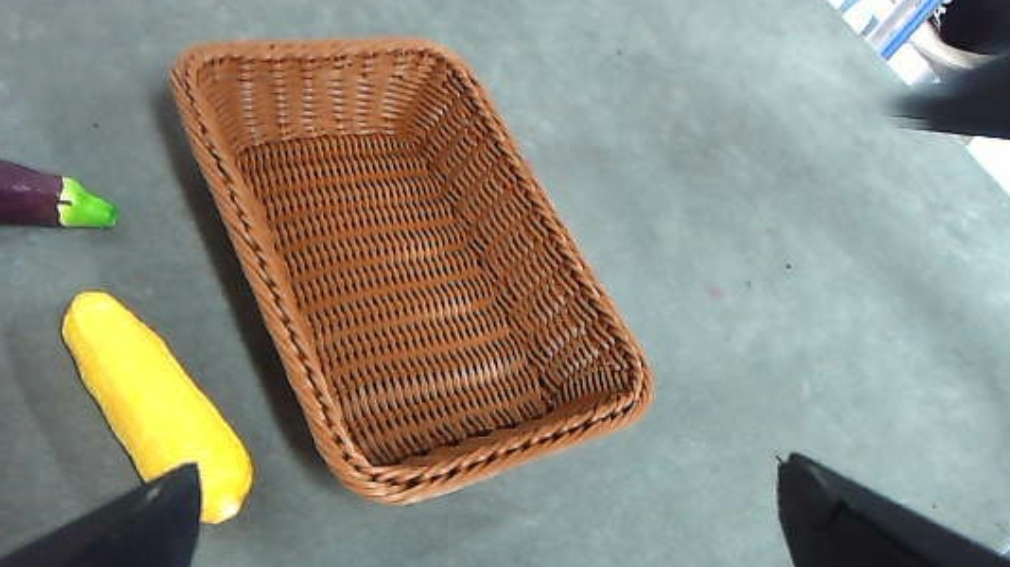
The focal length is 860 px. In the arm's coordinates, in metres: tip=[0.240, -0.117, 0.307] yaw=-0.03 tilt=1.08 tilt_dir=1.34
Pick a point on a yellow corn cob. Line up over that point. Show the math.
Yellow corn cob: pixel (154, 403)
Spot straight below the gripper: below the image
Gap right in the image ≈ -0.075 m
Gap up in the image ≈ 0.152 m
Image right, in the arm's axes = (cos(yaw), sin(yaw)) = (cos(-0.03), sin(-0.03)) = (1.000, -0.030)
Image up, in the arm's axes = (-sin(yaw), cos(yaw)) = (0.030, 1.000)
Move = gap right · image right + gap up · image up = -0.075 · (1.000, -0.030) + 0.152 · (0.030, 1.000) = (-0.070, 0.154) m
Goal = tip + move = (0.240, -0.117) + (-0.070, 0.154) = (0.170, 0.037) m
Length of the move = √((-0.070)² + 0.154²) = 0.169 m
Lined up before the move (within 0.02 m)? 0.169 ≥ 0.02, so no
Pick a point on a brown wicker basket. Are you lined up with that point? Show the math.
Brown wicker basket: pixel (405, 237)
Spot straight below the gripper: below the image
Gap right in the image ≈ 0.040 m
Gap up in the image ≈ 0.320 m
Image right, in the arm's axes = (cos(yaw), sin(yaw)) = (cos(-0.03), sin(-0.03)) = (1.000, -0.030)
Image up, in the arm's axes = (-sin(yaw), cos(yaw)) = (0.030, 1.000)
Move = gap right · image right + gap up · image up = 0.040 · (1.000, -0.030) + 0.320 · (0.030, 1.000) = (0.050, 0.319) m
Goal = tip + move = (0.240, -0.117) + (0.050, 0.319) = (0.290, 0.202) m
Length of the move = √(0.050² + 0.319²) = 0.323 m
Lined up (within 0.02 m)? 0.323 ≥ 0.02, so no
